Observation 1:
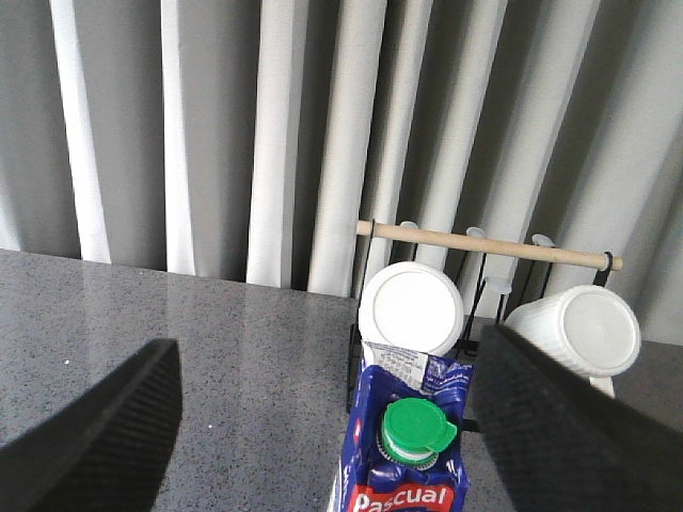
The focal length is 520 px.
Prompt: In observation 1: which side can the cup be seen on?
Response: Right

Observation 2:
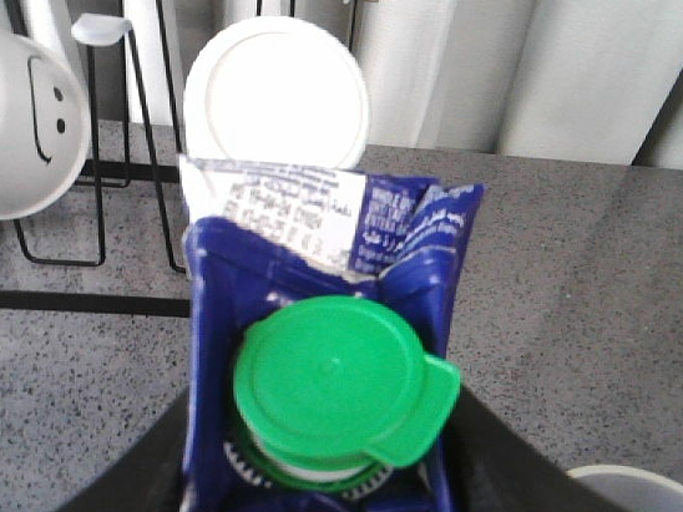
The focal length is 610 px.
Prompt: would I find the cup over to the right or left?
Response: Left

